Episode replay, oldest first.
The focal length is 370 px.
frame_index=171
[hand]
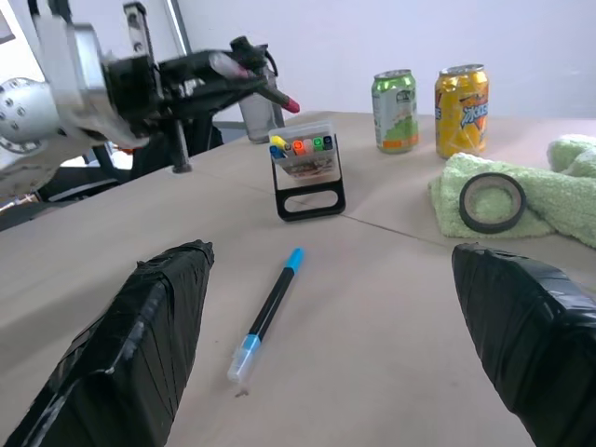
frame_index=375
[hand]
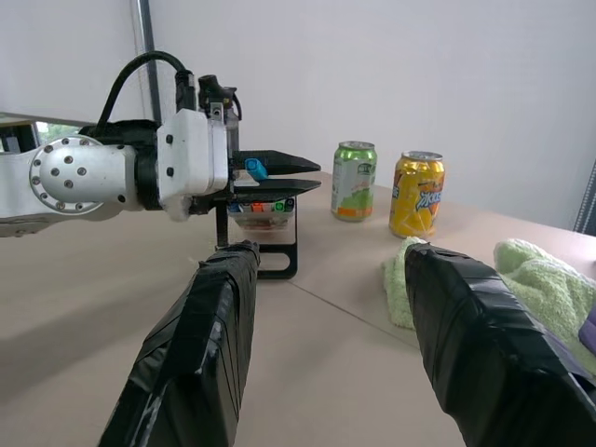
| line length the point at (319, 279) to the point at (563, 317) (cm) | 21.1 |
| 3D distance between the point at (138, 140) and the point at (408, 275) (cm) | 23.9 |
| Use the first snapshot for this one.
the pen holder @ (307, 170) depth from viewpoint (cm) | 41.6 |
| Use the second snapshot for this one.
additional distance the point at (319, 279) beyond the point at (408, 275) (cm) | 29.3 |
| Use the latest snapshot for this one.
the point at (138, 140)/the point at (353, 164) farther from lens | point at (353, 164) |
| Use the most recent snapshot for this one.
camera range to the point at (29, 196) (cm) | 24.9 |
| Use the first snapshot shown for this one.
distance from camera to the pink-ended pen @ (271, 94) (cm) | 29.1 |
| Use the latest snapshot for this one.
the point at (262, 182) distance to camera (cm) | 31.4 |
